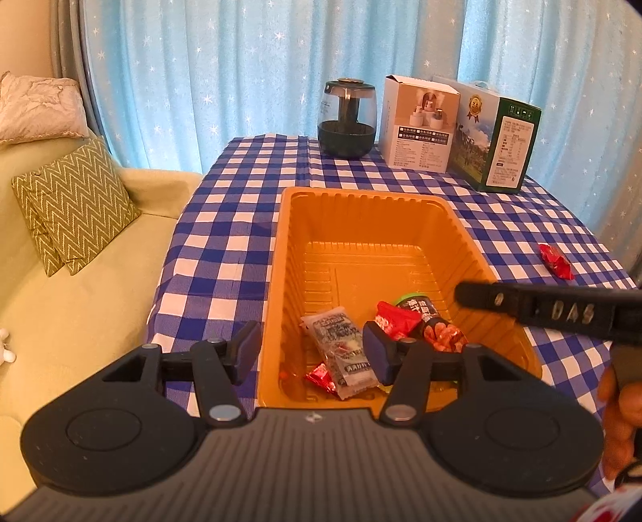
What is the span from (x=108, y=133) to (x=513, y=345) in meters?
1.44

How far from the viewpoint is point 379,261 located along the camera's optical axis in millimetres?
362

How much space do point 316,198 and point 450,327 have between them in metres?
0.21

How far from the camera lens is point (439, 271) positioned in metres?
0.34

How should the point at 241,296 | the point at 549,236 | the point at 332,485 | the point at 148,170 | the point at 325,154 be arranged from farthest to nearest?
1. the point at 148,170
2. the point at 325,154
3. the point at 549,236
4. the point at 241,296
5. the point at 332,485

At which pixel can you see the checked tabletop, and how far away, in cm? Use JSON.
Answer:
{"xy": [225, 249], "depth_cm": 36.4}

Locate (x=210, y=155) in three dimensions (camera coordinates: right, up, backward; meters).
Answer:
(-0.377, 0.363, -1.016)

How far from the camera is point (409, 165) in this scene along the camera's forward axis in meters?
0.59

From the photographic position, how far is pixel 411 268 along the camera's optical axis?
357mm

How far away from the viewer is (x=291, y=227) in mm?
308

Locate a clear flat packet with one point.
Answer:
[341, 353]

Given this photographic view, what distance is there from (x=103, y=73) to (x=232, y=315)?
3.977ft

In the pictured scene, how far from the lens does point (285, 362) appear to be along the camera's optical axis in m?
0.20

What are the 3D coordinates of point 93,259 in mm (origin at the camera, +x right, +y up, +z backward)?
(-746, -18, -818)

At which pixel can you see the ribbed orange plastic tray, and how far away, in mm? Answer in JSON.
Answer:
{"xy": [361, 209], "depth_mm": 366}

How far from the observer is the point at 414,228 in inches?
14.89

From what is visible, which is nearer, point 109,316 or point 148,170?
point 109,316

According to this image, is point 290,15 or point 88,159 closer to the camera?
point 290,15

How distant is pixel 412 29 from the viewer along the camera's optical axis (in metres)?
0.64

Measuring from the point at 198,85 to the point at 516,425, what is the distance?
3.531ft
